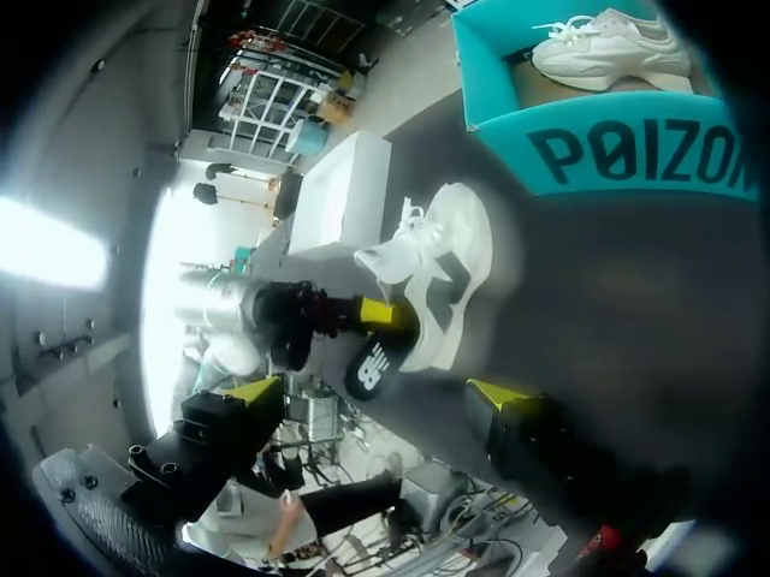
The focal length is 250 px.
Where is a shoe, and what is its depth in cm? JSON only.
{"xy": [439, 249], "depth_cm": 31.8}
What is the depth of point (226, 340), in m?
0.339
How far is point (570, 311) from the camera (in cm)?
23.2
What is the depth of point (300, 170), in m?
3.934
